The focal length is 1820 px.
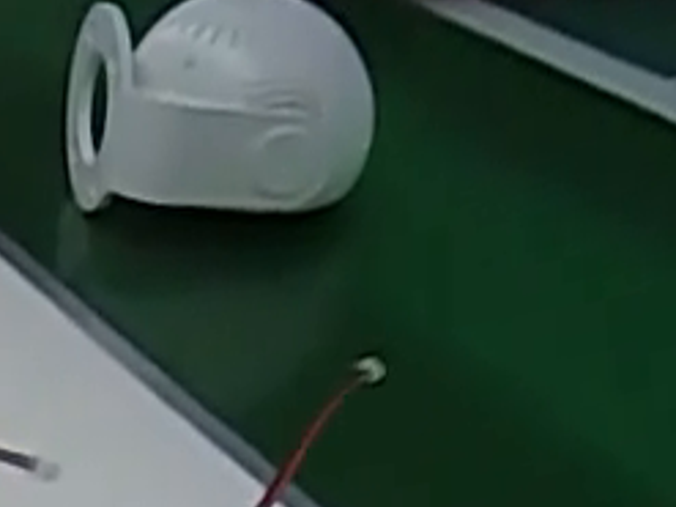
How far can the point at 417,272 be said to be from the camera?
77.5 centimetres

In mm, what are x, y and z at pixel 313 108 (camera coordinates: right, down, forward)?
(-10, -58, 733)

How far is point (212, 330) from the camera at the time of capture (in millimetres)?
781

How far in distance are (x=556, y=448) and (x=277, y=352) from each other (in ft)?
0.430

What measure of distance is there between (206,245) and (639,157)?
216 millimetres

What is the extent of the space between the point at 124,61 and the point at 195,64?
36 mm

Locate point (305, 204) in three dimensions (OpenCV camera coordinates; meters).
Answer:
(-0.014, -0.021, 0.770)

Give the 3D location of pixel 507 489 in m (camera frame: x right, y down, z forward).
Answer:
(0.075, 0.104, 0.810)

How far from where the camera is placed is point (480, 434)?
0.805 m

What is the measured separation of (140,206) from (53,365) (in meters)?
0.135

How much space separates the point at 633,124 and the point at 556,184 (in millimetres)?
93

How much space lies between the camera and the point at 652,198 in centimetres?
83.2

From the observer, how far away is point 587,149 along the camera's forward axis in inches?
33.12

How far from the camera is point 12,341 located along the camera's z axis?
2.134ft

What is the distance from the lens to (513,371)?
31.25 inches

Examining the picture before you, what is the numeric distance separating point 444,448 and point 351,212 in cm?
11.9

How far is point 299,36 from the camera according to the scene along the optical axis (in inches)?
29.52

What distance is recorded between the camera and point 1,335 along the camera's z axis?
2.144 ft
